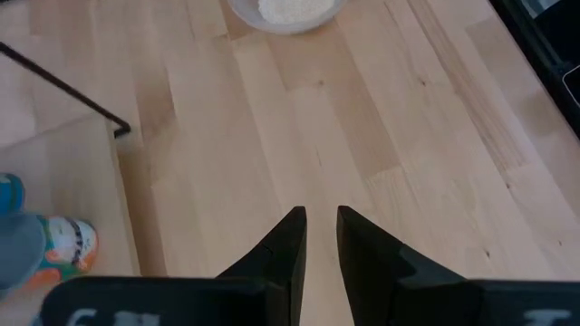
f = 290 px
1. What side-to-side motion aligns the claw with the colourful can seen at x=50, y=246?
Left: 8.2 in
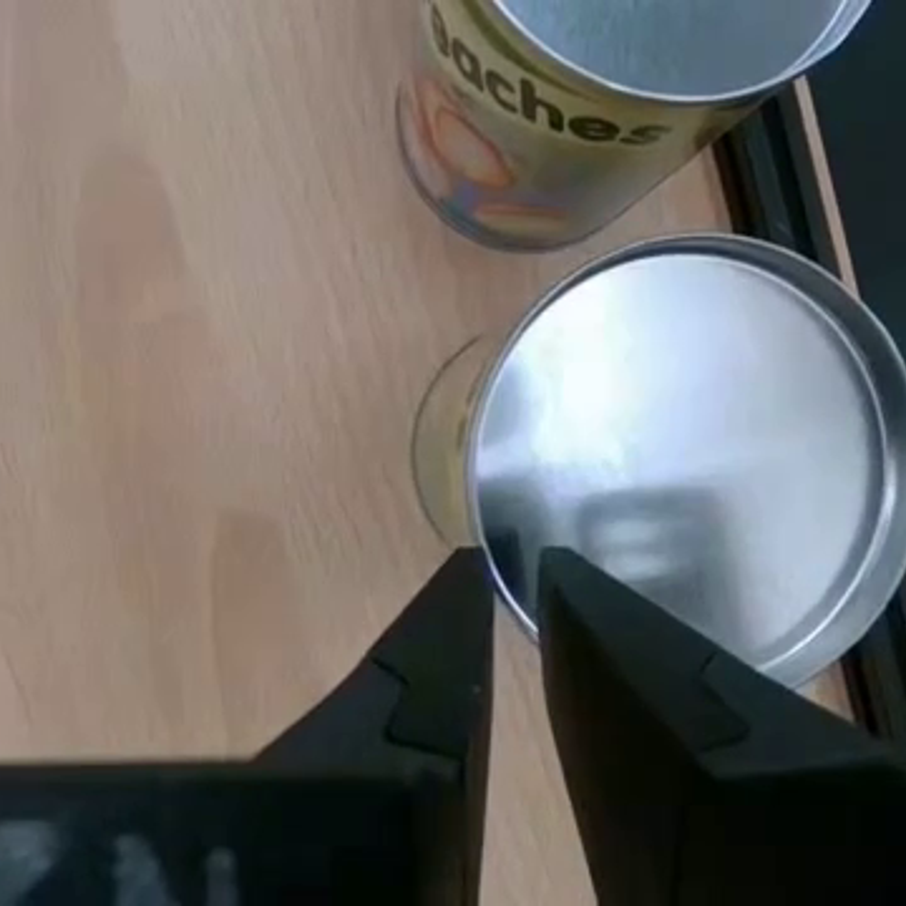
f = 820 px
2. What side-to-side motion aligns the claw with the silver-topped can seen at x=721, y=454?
Right: 1.4 in
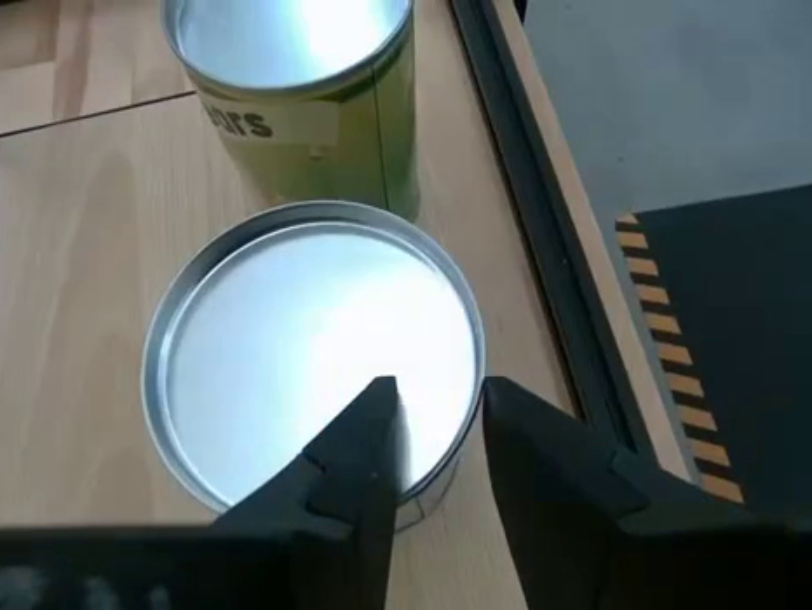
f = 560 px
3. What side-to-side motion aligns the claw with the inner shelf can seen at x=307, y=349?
Left: 1.1 in
